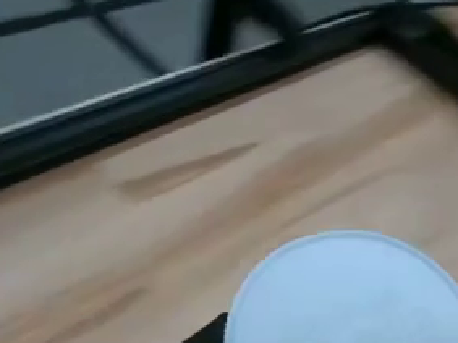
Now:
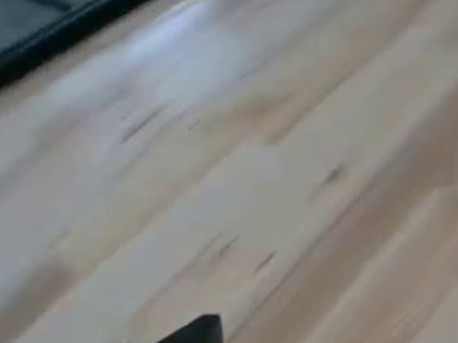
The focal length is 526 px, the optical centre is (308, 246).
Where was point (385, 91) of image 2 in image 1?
out of view
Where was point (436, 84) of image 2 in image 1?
out of view
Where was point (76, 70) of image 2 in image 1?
[66, 223]
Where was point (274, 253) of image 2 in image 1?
out of view
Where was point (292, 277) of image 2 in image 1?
out of view
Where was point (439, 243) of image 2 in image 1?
out of view
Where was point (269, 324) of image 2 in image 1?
out of view
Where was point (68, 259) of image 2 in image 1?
out of view
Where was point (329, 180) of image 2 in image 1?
out of view
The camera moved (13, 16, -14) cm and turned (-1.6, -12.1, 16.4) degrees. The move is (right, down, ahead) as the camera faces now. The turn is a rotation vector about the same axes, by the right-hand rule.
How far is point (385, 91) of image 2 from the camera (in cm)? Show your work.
In image 1: out of view, so can't triangulate
Estimated depth: about 38.8 cm
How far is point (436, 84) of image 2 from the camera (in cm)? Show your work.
In image 1: out of view, so can't triangulate
Estimated depth: about 38.8 cm
